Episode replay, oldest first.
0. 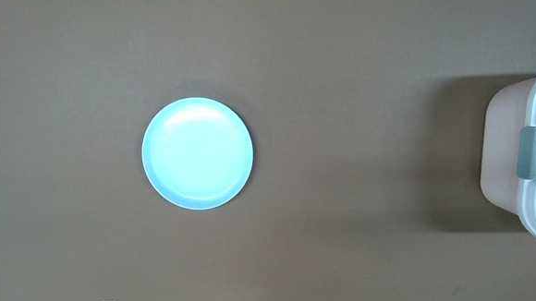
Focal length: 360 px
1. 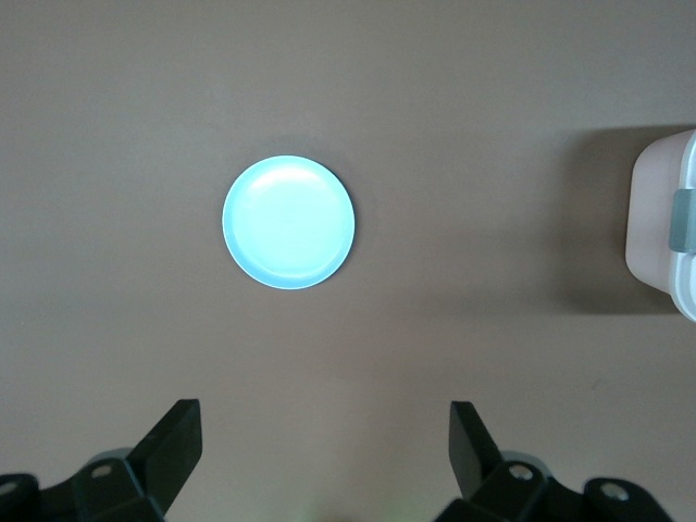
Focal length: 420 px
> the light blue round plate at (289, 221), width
About 7.3 inches.
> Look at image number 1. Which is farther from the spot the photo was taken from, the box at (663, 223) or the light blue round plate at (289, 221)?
My answer is the light blue round plate.
